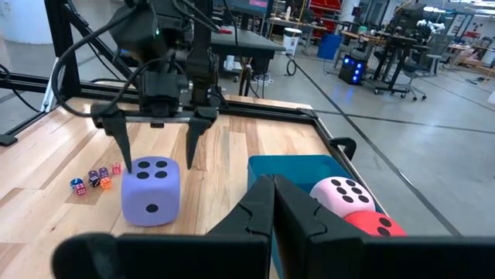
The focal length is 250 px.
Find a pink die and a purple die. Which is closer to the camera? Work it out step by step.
Pink die: at (341, 194), depth ~ 39.2 cm
Purple die: at (150, 194), depth ~ 34.2 cm
Comparison: 34.2 < 39.2
Closer: purple die
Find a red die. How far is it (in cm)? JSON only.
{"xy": [373, 222], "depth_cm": 35.2}
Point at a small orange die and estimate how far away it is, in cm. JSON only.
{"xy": [105, 182], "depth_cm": 43.4}
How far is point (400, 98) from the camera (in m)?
4.294
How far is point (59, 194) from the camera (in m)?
0.407
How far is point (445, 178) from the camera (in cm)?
228.4
